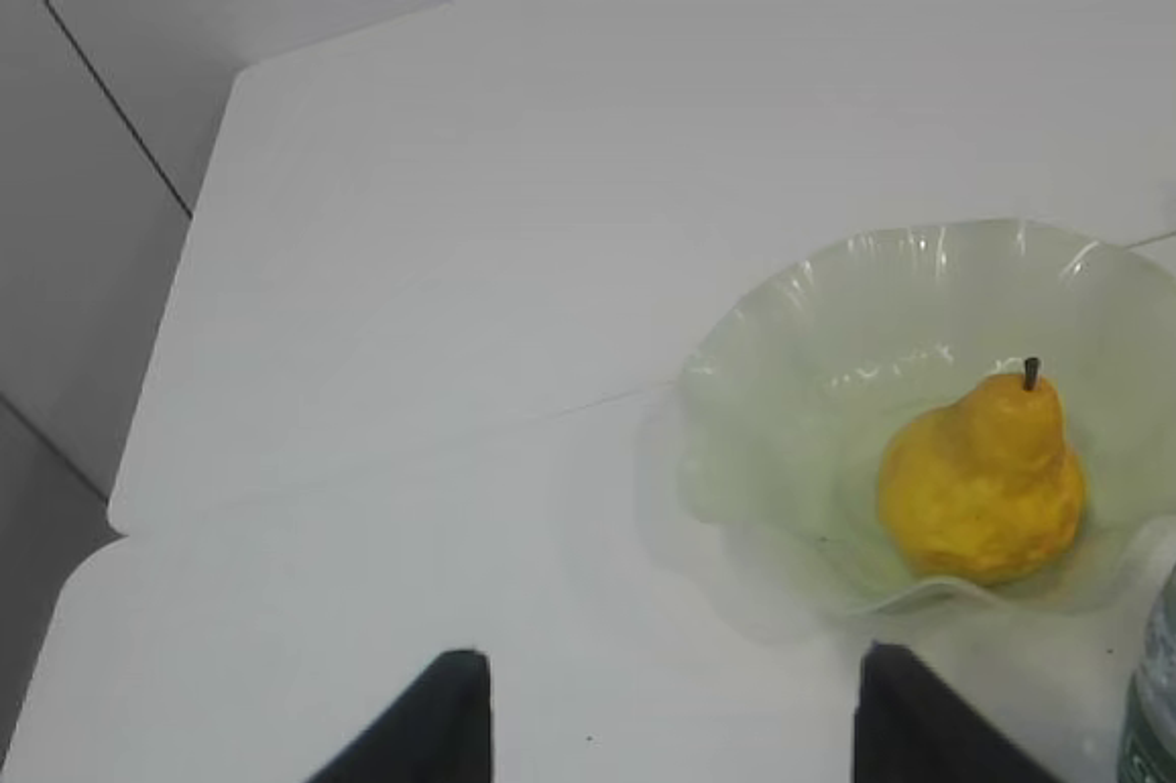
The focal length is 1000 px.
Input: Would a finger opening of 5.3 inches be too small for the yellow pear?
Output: No
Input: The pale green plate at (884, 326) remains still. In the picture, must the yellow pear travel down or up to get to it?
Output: Up
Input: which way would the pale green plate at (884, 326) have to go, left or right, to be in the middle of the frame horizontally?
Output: Left
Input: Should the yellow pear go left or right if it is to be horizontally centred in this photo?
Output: Left
